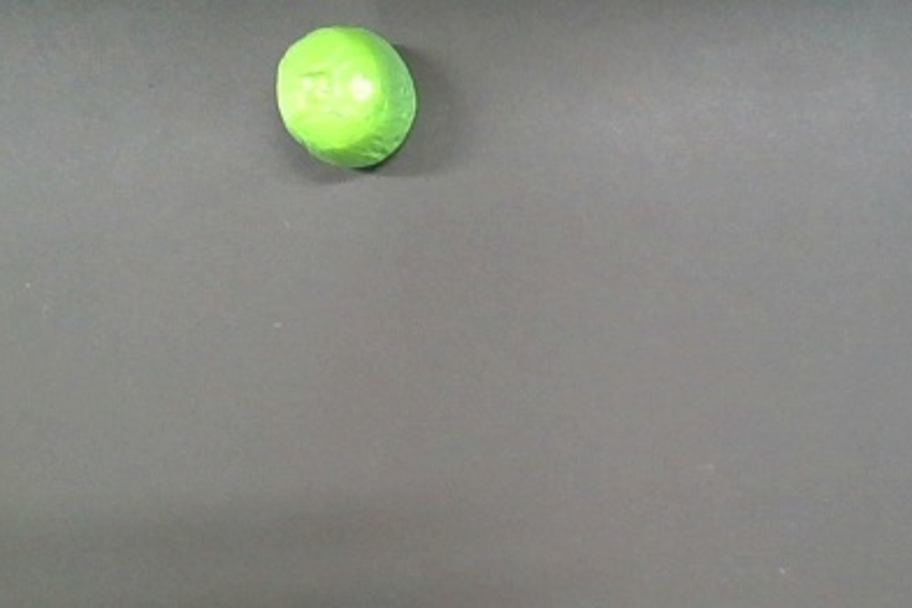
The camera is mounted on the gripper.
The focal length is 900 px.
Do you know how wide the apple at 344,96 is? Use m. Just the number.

0.080

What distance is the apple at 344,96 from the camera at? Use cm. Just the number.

47.6

